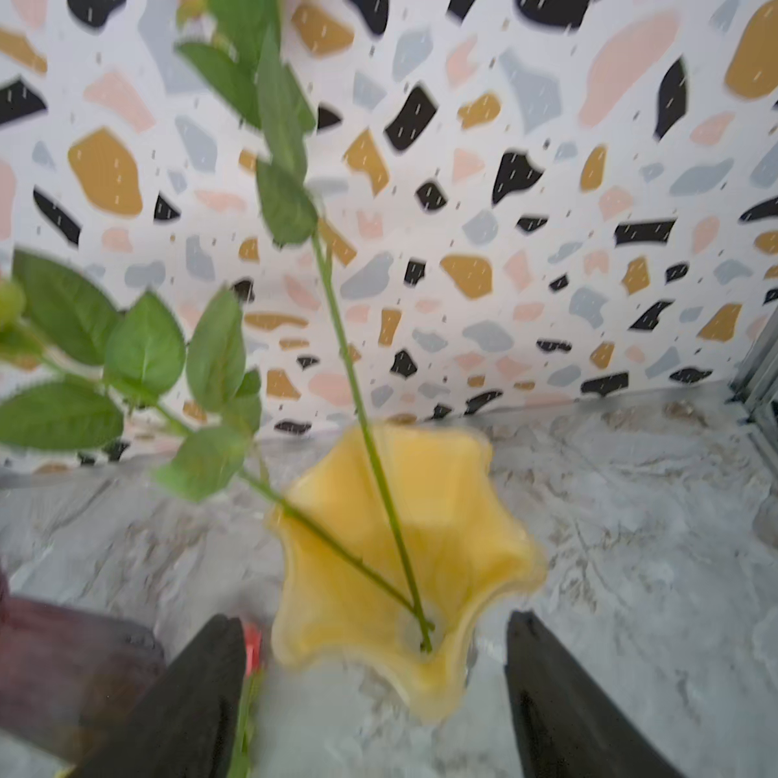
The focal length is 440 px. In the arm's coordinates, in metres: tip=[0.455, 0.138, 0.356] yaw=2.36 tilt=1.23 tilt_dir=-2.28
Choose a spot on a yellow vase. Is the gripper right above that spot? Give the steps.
Yellow vase: at (476, 557)
Where the gripper would land: below the image
Offset right in the image: about 0.029 m
Offset up in the image: about 0.076 m
Image right, in the arm's axes = (cos(yaw), sin(yaw)) = (cos(2.36), sin(2.36)) = (-0.710, 0.704)
Image up, in the arm's axes = (-sin(yaw), cos(yaw)) = (-0.704, -0.710)
Move = offset right * image right + offset up * image up = 0.029 * (-0.710, 0.704) + 0.076 * (-0.704, -0.710) = (-0.074, -0.034) m
Goal = tip + move = (0.455, 0.138) + (-0.074, -0.034) = (0.381, 0.104) m
Distance to move = sqrt((-0.074)^2 + (-0.034)^2) = 0.081 m
Lined up (within 0.02 m)? 0.081 >= 0.02, so no
